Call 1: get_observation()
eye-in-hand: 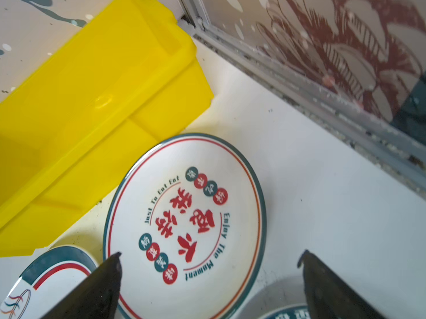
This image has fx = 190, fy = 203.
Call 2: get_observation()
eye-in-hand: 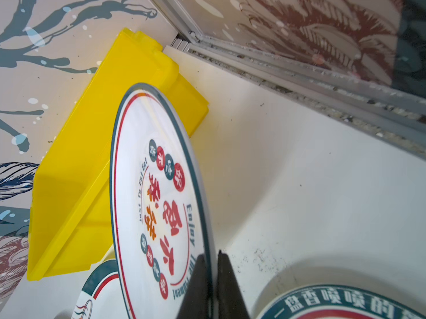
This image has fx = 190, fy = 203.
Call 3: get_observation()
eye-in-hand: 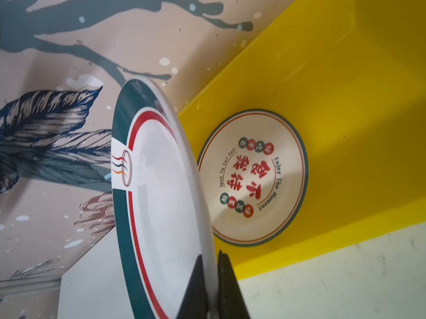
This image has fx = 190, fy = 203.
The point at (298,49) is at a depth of 25.7 cm.
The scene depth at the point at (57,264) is 68.9 cm.
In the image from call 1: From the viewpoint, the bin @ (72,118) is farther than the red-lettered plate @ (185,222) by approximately 16.5 cm.
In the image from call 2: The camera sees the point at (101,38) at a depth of 40.0 cm.
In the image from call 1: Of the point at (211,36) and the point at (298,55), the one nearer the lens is the point at (298,55).
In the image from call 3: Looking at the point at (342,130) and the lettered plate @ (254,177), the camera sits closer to the point at (342,130).
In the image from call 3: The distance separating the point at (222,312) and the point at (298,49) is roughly 29.0 cm.
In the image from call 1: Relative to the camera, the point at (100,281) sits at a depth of 7.8 cm.
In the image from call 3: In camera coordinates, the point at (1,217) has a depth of 43.7 cm.
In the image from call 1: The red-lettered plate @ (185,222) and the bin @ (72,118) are 34.4 cm apart.
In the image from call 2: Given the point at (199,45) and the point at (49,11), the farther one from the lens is the point at (199,45).
